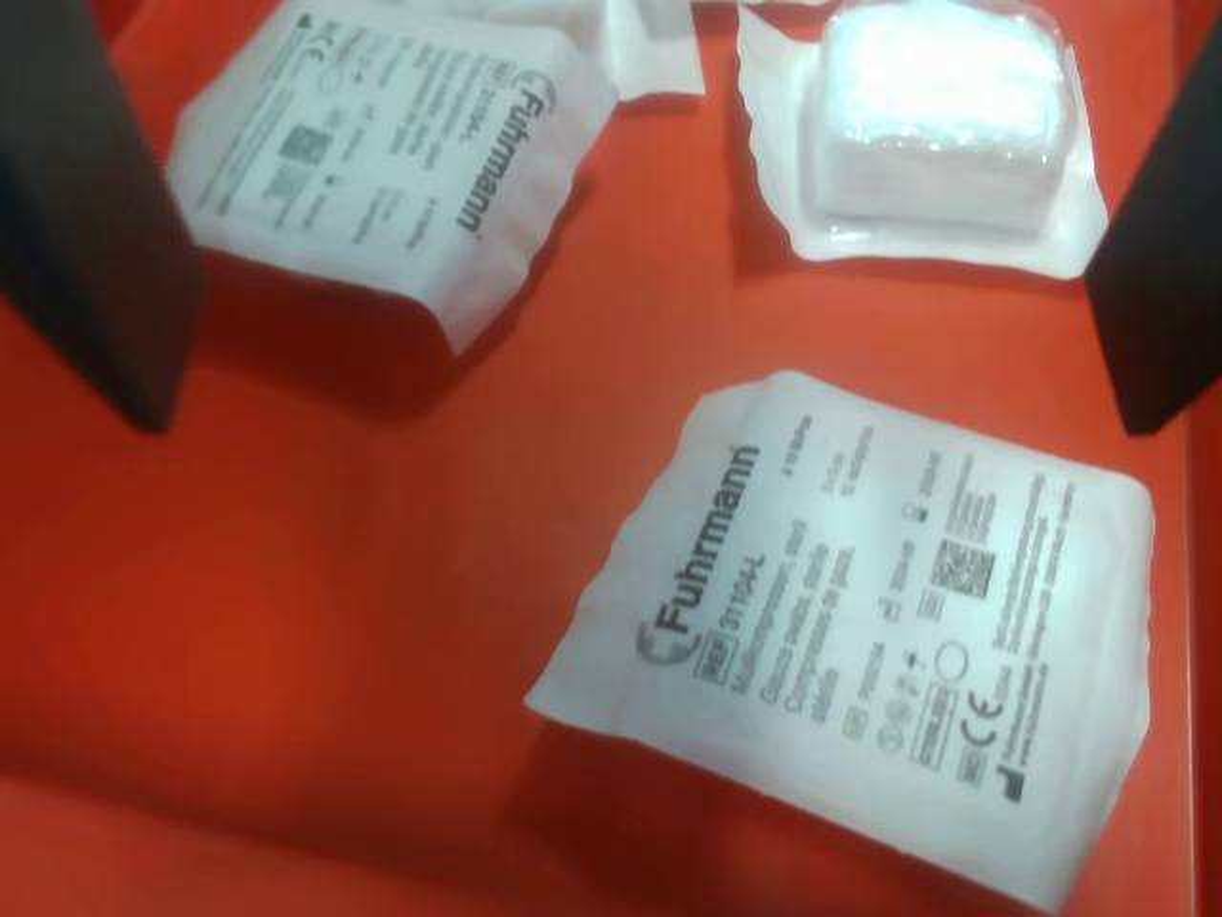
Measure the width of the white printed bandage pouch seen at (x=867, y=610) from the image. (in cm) I'd say 8.3 centimetres.
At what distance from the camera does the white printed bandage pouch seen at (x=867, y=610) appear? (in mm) Roughly 176 millimetres.
